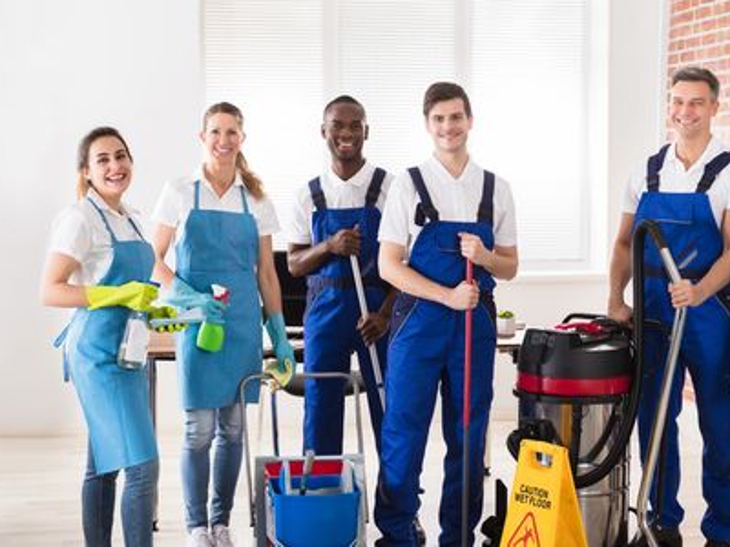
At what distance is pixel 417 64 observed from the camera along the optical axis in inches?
260

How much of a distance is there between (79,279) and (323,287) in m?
0.90

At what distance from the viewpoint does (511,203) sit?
399cm

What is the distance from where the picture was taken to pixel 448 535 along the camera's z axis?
4.04 metres

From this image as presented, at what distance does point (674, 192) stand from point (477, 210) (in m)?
0.63

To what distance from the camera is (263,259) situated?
432cm

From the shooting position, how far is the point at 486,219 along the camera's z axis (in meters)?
3.92

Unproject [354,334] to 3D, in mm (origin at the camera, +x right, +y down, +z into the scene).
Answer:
(-32, 199, 4402)

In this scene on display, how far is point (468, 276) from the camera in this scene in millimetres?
3795

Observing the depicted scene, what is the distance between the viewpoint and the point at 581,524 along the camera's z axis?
3511mm

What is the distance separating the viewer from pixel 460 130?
3.90m

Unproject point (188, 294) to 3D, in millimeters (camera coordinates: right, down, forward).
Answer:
(-525, 63, 4055)

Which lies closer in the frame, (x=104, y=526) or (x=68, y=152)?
(x=104, y=526)

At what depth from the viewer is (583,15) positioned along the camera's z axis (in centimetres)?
670

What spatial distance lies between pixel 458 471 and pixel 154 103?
2914 mm

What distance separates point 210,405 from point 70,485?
152 cm

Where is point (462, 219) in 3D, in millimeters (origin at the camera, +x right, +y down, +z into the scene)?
(284, -157, 3909)

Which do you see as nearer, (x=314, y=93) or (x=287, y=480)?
(x=287, y=480)

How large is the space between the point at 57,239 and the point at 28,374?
2.81 metres

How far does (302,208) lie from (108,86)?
2108 mm
